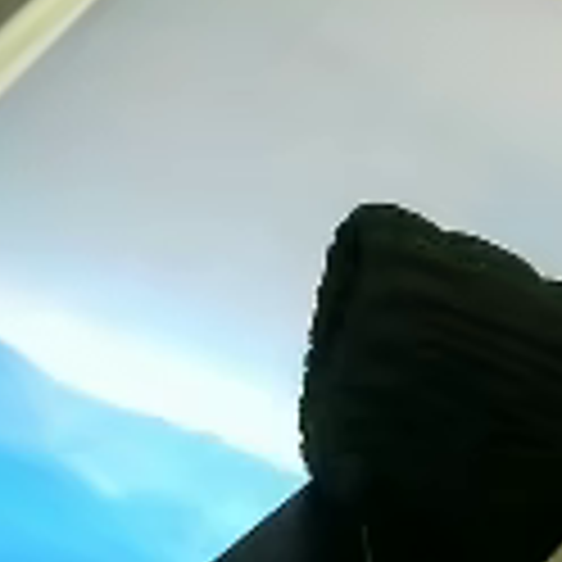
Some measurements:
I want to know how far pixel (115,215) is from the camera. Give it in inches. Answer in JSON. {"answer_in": 18.6}
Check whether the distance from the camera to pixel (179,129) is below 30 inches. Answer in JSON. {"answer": true}
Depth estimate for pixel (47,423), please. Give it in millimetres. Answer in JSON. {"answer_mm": 398}
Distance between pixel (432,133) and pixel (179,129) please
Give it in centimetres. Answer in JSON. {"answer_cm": 12.0}
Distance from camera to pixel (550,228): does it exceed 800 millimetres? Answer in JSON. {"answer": false}
